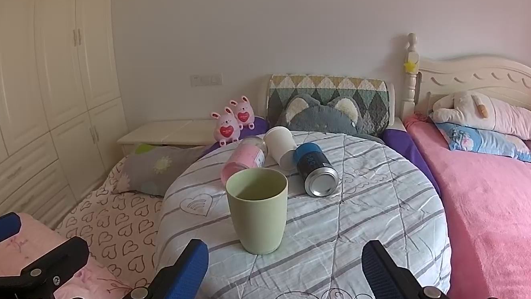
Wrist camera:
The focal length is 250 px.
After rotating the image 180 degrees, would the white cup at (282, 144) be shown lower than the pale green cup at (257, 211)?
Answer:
yes
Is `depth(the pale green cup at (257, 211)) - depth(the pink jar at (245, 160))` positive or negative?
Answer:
negative
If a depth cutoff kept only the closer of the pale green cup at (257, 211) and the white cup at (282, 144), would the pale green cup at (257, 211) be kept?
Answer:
yes
